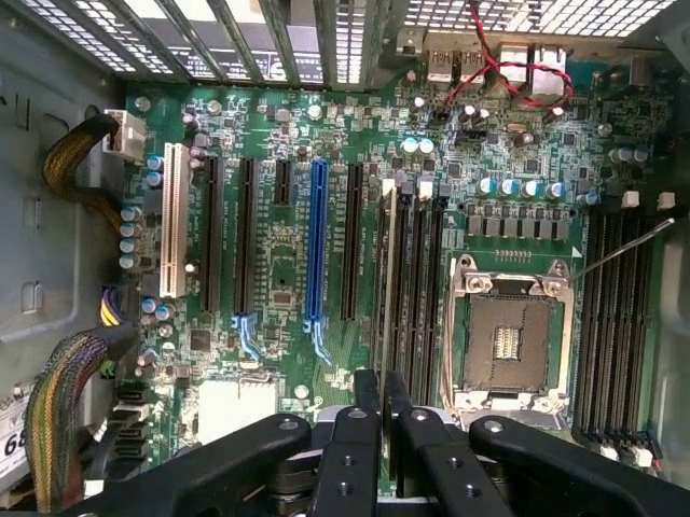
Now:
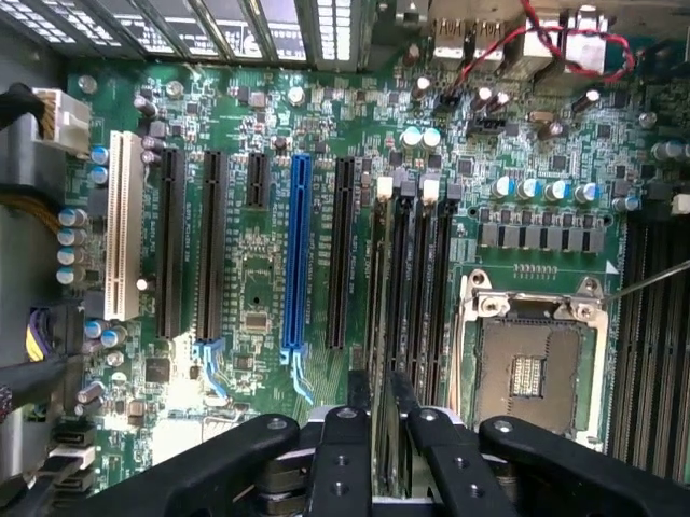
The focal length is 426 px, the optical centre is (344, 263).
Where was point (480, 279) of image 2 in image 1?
[467, 262]
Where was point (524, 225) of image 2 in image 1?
[503, 217]
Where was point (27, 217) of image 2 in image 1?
[96, 213]
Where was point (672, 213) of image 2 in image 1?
[622, 206]
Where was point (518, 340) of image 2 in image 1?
[499, 313]
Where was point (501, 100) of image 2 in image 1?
[483, 115]
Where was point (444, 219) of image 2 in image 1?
[437, 212]
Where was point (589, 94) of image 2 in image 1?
[554, 109]
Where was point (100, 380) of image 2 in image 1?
[153, 349]
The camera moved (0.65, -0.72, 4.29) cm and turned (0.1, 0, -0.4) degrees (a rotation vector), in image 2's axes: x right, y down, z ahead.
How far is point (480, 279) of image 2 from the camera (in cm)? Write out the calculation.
Match in image 1: (467, 262)
Lens distortion: small
Without the rotation = (467, 262) rotated by (-0.1, 0, 0.4) degrees = (467, 264)
Disparity in y = 264 - 279 = -15 px
Pixels from centre = 264 - 263 = 1 px
Depth = (focal length × move down - pixels from centre × move ahead) / disparity = (426 × (-0.72) - 1 × 4.29) / (-15) = (-306.72 - 4.29) / (-15) = -311.01 / (-15) = 20.7 cm
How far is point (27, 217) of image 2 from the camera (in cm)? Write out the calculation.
Match in image 1: (96, 213)
Lens distortion: small
Without the rotation = (96, 213) rotated by (-0.1, 0, 0.4) degrees = (96, 212)
Disparity in x = 96 - 27 = 69 px
Pixels from centre = 96 - 344 = -248 px
Depth = (focal length × move right - pixels from centre × move ahead) / disparity = (426 × 0.65 - (-248) × 4.29) / 69 = (276.9 - (-1063.92)) / 69 = 1340.82 / 69 = 19.4 cm
